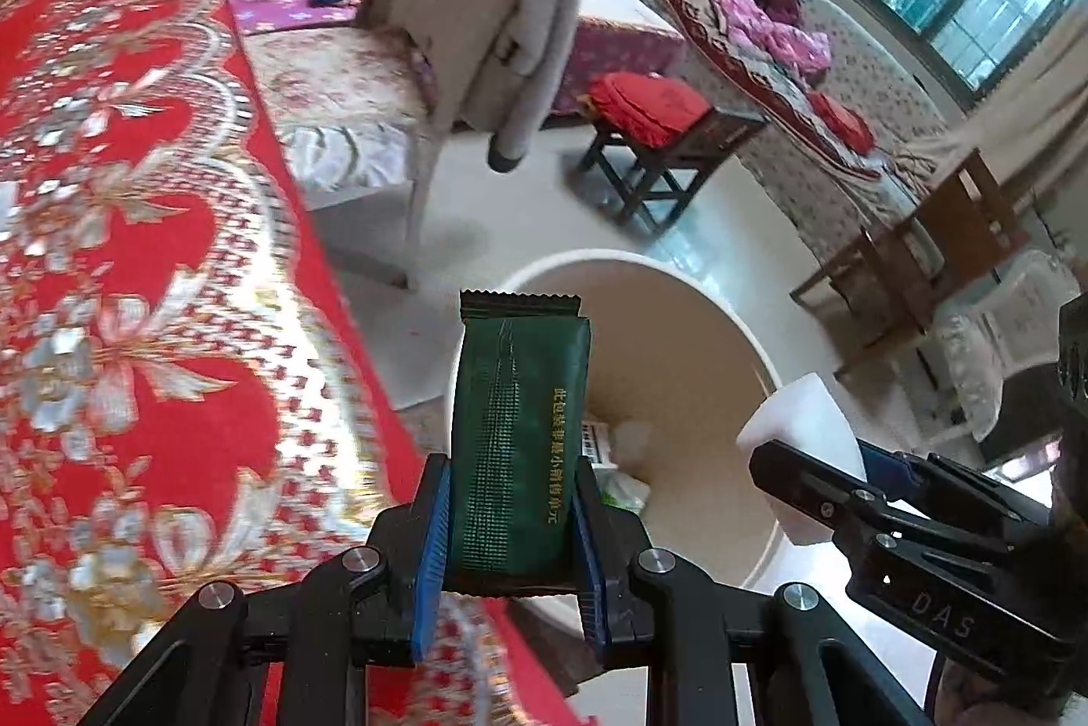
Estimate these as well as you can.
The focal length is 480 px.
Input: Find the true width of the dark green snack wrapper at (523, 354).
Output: Approx. 2.9 cm.
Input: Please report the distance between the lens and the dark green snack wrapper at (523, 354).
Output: Approx. 11.5 cm.
